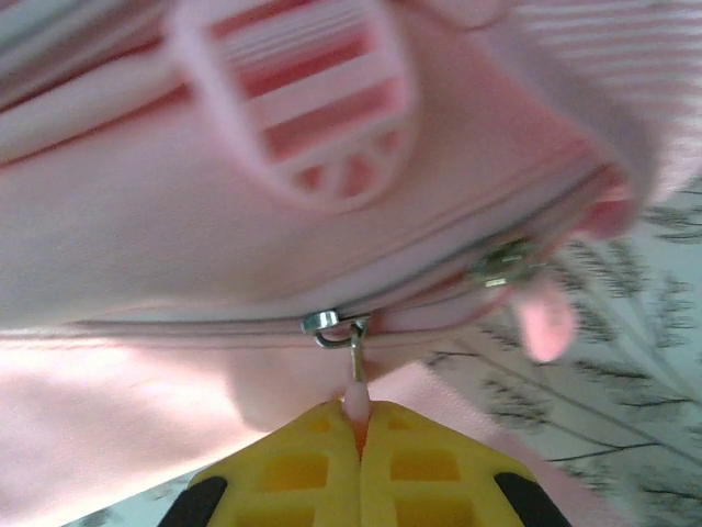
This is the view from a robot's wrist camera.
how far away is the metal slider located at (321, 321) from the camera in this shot Roughly 8.3 cm.
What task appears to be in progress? The gripper appears to be pulling a zipper on a pink bag.
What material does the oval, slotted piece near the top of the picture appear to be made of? It appears to be made of pink plastic.
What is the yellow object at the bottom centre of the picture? A pair of gripper jaws
